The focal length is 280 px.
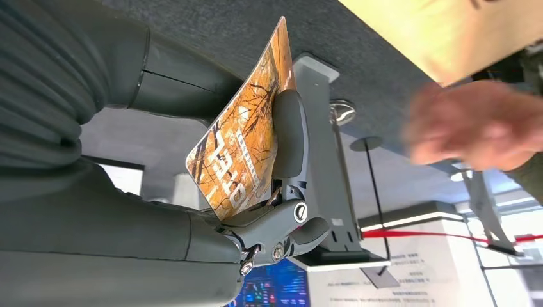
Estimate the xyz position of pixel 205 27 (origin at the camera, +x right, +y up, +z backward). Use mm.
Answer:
(-299, 588, -1248)

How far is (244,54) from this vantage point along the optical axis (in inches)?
55.56

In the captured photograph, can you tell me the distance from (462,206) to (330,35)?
515.0 cm

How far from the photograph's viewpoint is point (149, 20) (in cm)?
119.1

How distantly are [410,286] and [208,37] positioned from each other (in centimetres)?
519.6

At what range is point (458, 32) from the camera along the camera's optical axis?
0.412 m

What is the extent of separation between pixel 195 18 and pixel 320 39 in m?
0.605

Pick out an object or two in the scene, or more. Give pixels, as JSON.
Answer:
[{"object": "orange printed card", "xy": [247, 140]}]

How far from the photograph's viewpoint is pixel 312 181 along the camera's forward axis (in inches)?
48.26

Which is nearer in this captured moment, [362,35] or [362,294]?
[362,35]

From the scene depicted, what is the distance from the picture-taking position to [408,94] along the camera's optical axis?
1.872m

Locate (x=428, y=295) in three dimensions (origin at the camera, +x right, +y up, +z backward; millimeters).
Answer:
(2595, -2291, -4510)

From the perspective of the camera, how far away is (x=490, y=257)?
4.846 metres

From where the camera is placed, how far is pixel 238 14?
119.8cm

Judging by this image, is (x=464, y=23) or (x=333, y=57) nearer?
(x=464, y=23)

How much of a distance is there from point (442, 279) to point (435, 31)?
521.8cm

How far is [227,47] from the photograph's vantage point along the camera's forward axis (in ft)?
4.464

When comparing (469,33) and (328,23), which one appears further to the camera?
(328,23)
